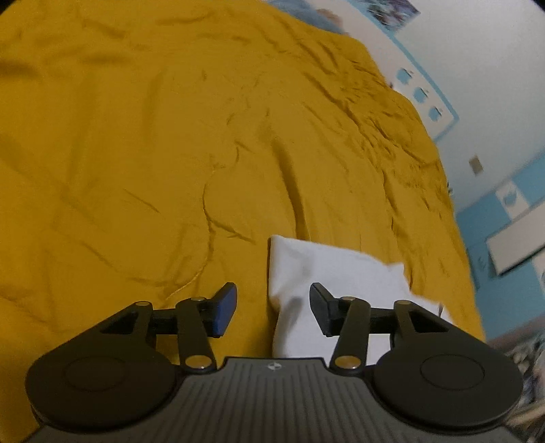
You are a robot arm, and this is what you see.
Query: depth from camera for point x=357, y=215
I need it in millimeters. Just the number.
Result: 357
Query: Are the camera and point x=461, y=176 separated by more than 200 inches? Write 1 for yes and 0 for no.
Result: 0
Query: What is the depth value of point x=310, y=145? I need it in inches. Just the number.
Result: 15.1
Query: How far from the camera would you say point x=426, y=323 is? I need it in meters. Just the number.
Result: 0.078
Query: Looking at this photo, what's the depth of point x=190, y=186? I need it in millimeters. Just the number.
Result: 191
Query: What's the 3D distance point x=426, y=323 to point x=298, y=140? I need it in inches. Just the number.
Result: 13.0
